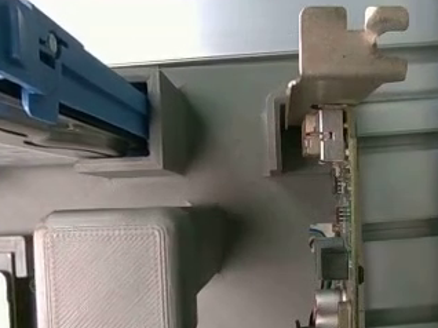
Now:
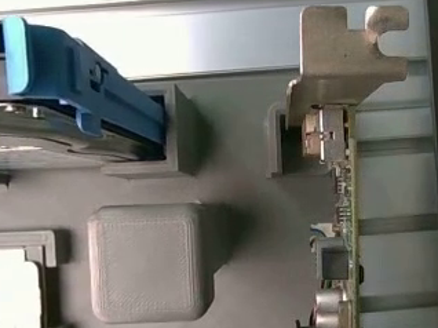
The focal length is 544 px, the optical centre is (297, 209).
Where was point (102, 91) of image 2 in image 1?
[59, 68]
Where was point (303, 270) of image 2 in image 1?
[303, 278]
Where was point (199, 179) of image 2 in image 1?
[188, 179]
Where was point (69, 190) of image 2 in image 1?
[43, 191]
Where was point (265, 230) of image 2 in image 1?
[262, 236]
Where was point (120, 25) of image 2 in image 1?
[101, 6]
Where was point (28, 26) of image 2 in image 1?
out of view
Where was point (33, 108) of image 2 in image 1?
out of view
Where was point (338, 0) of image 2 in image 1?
out of view
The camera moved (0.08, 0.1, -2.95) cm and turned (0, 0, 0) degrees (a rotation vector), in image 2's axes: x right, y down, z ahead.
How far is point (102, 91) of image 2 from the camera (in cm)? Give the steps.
In image 1: (59, 68)
Lens distortion: small
Corrected for the turn = (59, 68) rotated by (0, 0, 0) degrees = (59, 68)
Disparity in x = 59 - 102 = -43 px
Pixels from centre = 59 - 297 = -238 px
Depth = (focal length * move right - pixels from centre * move ahead) / disparity = (544 * 0.08 - (-238) * (-2.95)) / (-43) = (43.52 - 702.1) / (-43) = -658.58 / (-43) = 15.3 cm
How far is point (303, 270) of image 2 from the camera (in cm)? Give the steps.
In image 1: (303, 278)
Lens distortion: small
Corrected for the turn = (303, 278) rotated by (0, 0, 0) degrees = (303, 278)
Disparity in y = 278 - 270 = 8 px, too small to triangulate
Depth by eye ≈ 27.5 cm
